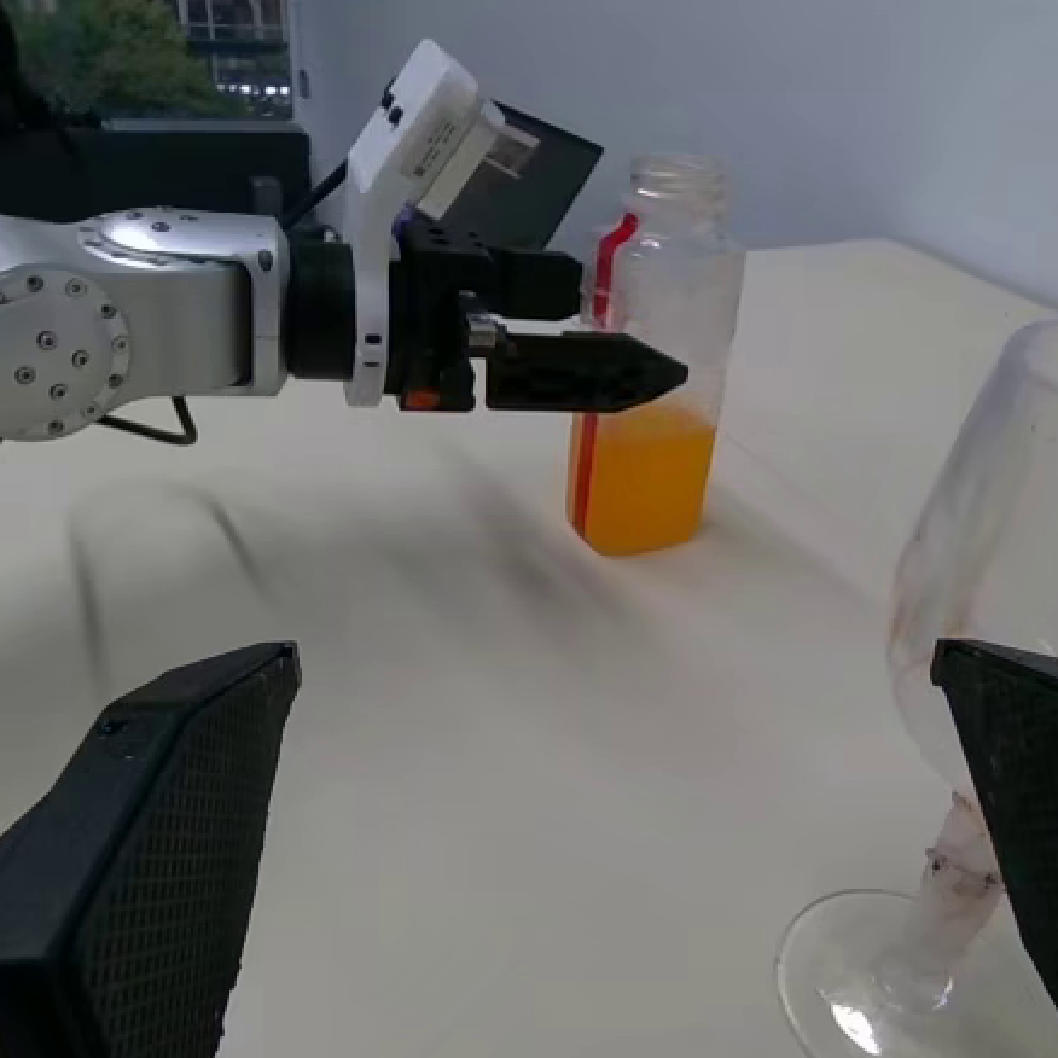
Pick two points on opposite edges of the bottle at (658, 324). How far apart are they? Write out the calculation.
Real span ≈ 16.2 cm
Edges: (626, 552), (683, 155)
Apparent span = √((683 - 626)² + (552 - 155)²) = 401 px
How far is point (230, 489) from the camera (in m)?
0.444
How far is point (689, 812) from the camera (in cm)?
30.2
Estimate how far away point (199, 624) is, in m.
0.363
